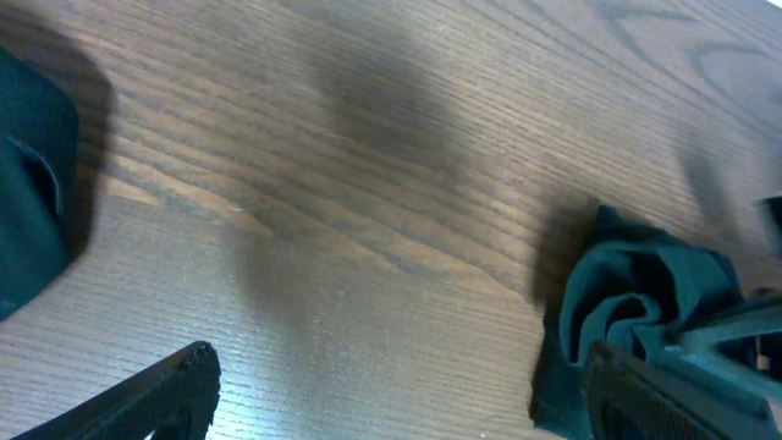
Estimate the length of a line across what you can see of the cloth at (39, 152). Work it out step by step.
True size ≈ 9.4 cm
Endpoints: (39, 75), (39, 292)
Apparent size = 292 - 75 = 217 px
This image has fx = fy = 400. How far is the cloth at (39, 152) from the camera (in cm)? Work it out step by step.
Depth = focal length * true size / apparent size = 400 * 9.4 / 217 = 17.3 cm
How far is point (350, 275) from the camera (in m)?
0.23
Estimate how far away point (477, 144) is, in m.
0.27
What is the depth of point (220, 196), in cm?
21.7
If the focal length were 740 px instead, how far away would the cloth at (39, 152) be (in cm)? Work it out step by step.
Depth = focal length * true size / apparent size = 740 * 9.4 / 217 = 32.1 cm
